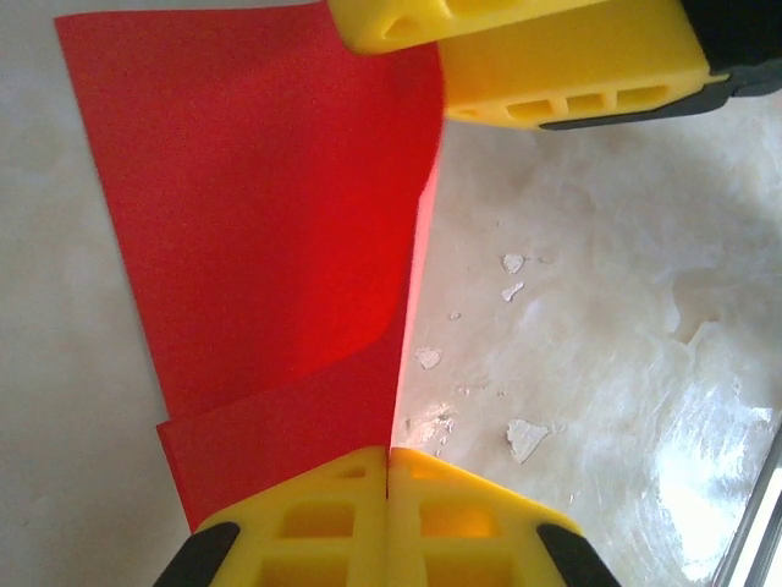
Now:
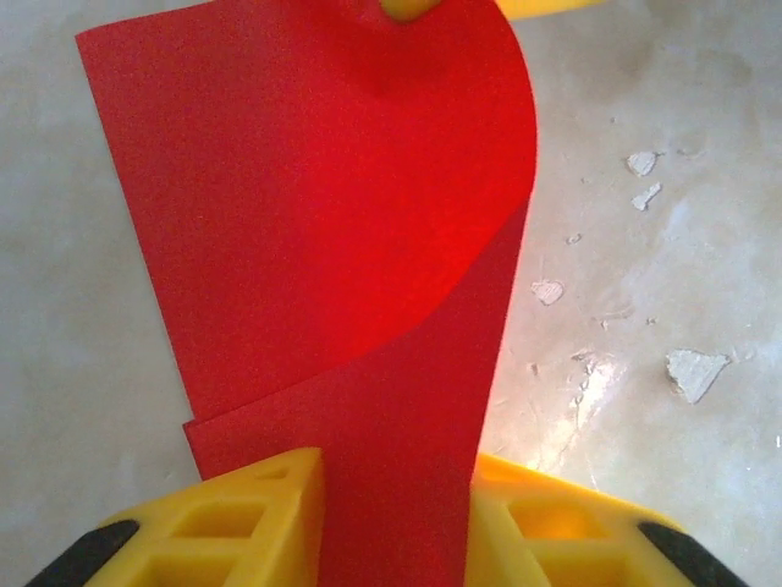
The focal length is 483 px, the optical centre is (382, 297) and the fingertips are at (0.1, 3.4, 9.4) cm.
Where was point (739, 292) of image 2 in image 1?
[564, 378]
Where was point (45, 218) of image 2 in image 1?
out of view
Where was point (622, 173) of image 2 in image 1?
[498, 268]
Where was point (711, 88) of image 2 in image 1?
[568, 214]
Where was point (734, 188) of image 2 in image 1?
[572, 296]
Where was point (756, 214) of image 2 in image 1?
[582, 319]
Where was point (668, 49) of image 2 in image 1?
[544, 177]
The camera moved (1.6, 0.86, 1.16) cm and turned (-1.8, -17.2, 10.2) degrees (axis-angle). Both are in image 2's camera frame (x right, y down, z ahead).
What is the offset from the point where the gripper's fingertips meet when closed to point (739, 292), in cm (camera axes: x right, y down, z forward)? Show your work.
Same point in image 1: (564, 378)
Lens distortion: small, but the parallax is too slight for a reliable depth
Depth by eye ≈ 12.7 cm
Right of the camera = (x - centre x) × depth / focal length = (739 - 382) × 12.7 / 483 = 9.4 cm
Down from the camera = (y - centre y) × depth / focal length = (292 - 297) × 12.7 / 483 = -0.1 cm
From the fingertips = (right, down, depth) - fingertips = (9.4, -0.1, 12.7) - (0.1, 3.4, 9.4) = (9.3, -3.5, 3.3) cm
Would closing now pinch that exact spot? no
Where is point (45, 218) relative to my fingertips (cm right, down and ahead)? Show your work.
Same point in image 1: out of view, so can't triangulate
Depth by eye ≈ 10.9 cm
Right of the camera = (x - centre x) × depth / focal length = (45 - 382) × 10.9 / 483 = -7.6 cm
Down from the camera = (y - centre y) × depth / focal length = (218 - 297) × 10.9 / 483 = -1.8 cm
From the fingertips = (right, down, depth) - fingertips = (-7.6, -1.8, 10.9) - (0.1, 3.4, 9.4) = (-7.7, -5.2, 1.5) cm
Would closing now pinch that exact spot? no
